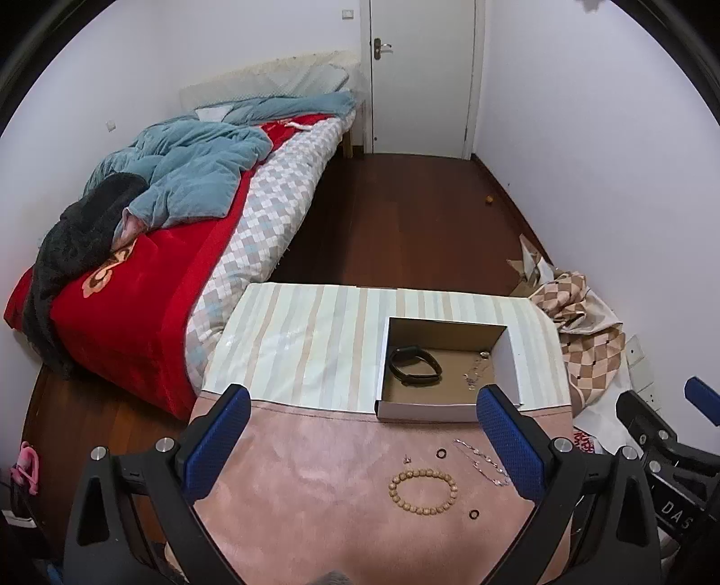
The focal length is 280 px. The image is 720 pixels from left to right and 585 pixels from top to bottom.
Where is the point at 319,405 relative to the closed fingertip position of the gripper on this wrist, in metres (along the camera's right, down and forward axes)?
(-0.058, 0.102, 0.227)

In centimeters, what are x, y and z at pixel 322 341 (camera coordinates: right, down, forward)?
(-6.1, 5.6, 42.5)

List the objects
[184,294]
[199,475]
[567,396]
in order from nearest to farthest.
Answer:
[199,475]
[567,396]
[184,294]

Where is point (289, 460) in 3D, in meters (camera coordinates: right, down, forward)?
(-0.094, 0.199, 0.307)

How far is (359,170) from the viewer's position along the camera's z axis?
1.854m

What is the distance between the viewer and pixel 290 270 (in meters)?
1.171

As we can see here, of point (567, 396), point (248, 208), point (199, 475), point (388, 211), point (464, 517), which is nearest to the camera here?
point (199, 475)

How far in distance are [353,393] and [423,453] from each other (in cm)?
12.7

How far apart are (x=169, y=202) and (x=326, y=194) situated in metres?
1.155

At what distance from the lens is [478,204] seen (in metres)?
1.552

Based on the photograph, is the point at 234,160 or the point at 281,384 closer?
the point at 281,384

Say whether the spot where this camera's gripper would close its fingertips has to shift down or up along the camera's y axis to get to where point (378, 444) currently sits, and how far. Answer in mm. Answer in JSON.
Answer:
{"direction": "down", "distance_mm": 144}

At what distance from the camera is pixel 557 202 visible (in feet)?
3.212

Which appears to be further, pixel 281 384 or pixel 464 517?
pixel 281 384

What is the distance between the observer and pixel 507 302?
0.463 m

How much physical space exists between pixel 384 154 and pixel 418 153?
0.294m

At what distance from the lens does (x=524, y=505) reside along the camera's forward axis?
0.246m

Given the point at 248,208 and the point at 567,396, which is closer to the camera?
the point at 567,396

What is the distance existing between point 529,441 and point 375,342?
35.6 cm

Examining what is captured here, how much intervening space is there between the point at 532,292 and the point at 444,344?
59.8 cm

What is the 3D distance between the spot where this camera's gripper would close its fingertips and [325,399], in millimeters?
257

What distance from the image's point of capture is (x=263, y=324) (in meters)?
0.447

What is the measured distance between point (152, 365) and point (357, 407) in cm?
40.1

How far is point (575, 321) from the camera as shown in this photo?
65.5 cm

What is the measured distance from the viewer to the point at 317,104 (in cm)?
136.2

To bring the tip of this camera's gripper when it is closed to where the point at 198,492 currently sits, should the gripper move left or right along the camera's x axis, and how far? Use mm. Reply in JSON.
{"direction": "left", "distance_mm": 50}

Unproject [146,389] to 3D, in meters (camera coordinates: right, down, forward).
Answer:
(-0.495, 0.192, 0.469)
